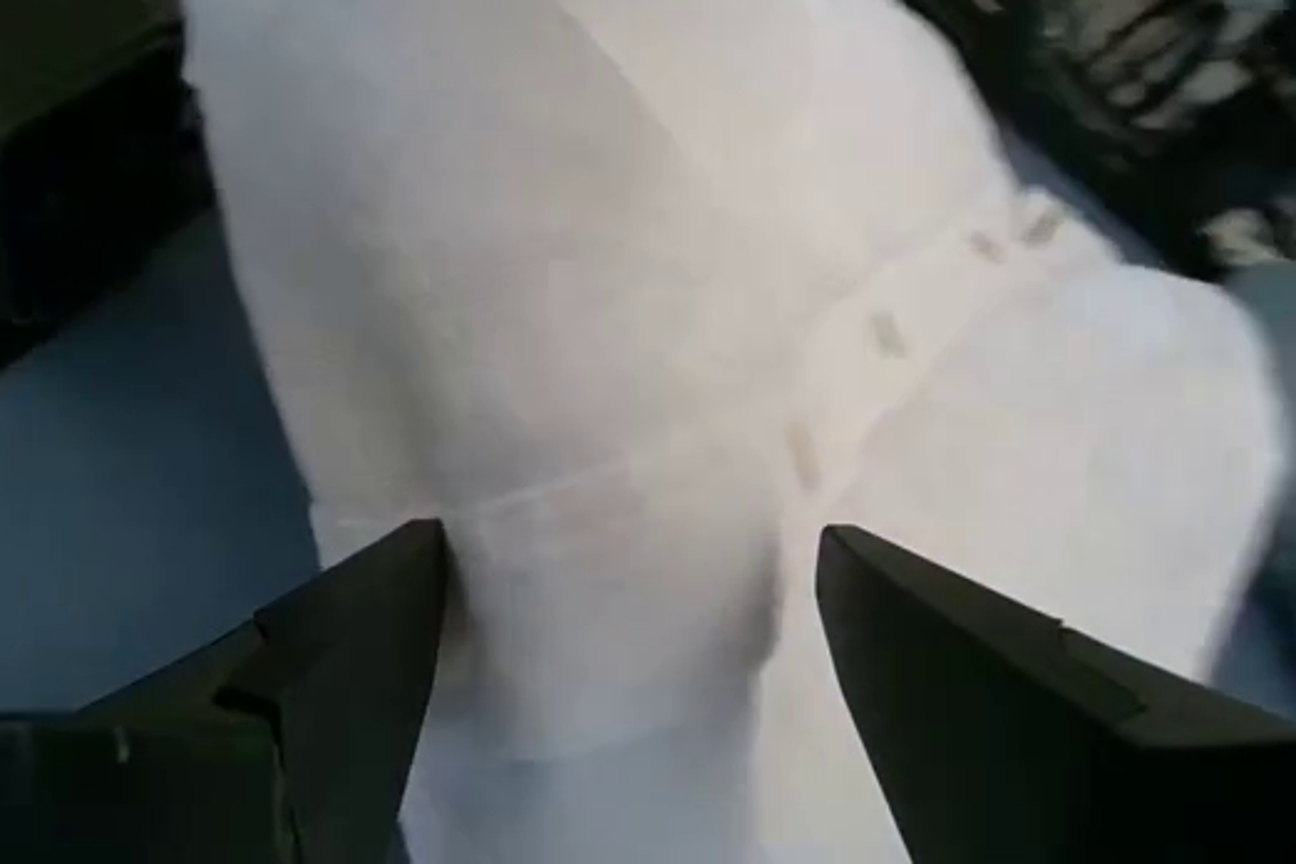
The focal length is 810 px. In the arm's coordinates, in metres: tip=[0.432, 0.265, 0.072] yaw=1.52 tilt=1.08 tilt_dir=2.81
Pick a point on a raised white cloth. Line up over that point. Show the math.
Raised white cloth: at (599, 418)
Going straight down, the gripper lands at: (611, 569)
Offset right in the picture ≈ -0.007 m
Offset up in the picture ≈ 0.017 m
Picture right, in the arm's axes = (cos(yaw), sin(yaw)) = (cos(1.52), sin(1.52)) = (0.051, 0.999)
Picture up, in the arm's axes = (-sin(yaw), cos(yaw)) = (-0.999, 0.051)
Move = offset right * picture right + offset up * picture up = -0.007 * (0.051, 0.999) + 0.017 * (-0.999, 0.051) = (-0.017, -0.006) m
Goal = tip + move = (0.432, 0.265) + (-0.017, -0.006) = (0.415, 0.259) m
Length of the move = sqrt((-0.017)^2 + (-0.006)^2) = 0.018 m
Lined up before the move (within 0.02 m)? 0.018 < 0.02, so yes
